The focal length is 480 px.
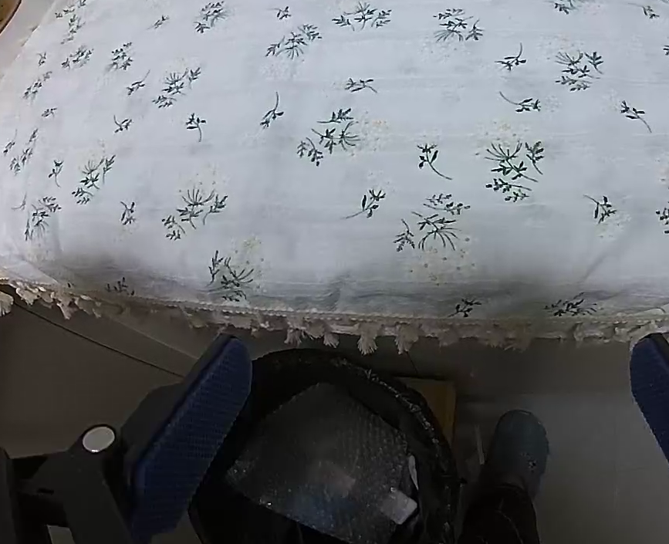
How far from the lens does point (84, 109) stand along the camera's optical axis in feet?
1.253

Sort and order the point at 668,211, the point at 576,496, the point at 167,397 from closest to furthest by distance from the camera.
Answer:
the point at 167,397 → the point at 668,211 → the point at 576,496

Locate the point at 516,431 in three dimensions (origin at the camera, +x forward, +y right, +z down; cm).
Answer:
(89.8, 35.8, 34.2)

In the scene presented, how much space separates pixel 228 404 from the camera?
0.108 m

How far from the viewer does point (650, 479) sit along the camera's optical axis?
2.663ft

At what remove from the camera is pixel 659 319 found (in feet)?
0.810

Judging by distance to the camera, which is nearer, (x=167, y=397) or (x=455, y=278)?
(x=167, y=397)

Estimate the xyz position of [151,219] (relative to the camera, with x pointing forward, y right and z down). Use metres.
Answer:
(0.312, -0.128, -0.032)

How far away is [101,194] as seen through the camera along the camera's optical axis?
33.5 centimetres

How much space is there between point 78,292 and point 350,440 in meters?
0.394

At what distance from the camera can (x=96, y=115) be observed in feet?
1.224

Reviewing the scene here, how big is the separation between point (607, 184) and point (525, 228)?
6.2 cm

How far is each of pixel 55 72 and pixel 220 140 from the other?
27.6 cm

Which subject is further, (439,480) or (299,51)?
(439,480)

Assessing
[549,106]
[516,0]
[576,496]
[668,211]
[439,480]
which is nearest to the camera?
[668,211]

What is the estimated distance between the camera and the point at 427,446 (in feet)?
1.415

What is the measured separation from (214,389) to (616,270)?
22.1 centimetres

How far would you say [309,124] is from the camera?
1.018 ft

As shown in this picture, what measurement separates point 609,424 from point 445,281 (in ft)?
2.908

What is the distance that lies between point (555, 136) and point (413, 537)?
1.535ft

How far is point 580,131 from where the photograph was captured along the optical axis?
26.3 cm

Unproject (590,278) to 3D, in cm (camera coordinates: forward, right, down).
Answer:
(23.1, 13.7, 0.6)

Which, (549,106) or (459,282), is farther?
(549,106)
